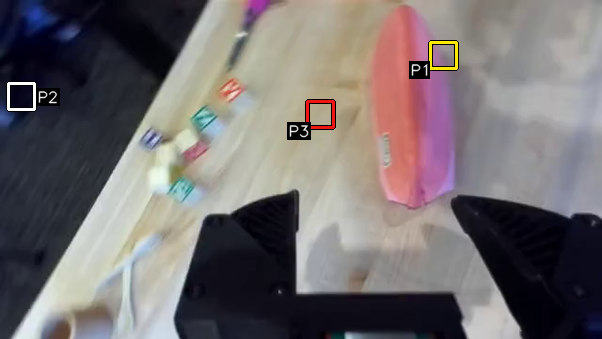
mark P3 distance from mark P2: 2245 millimeters
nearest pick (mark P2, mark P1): mark P1
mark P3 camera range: 463 millimeters
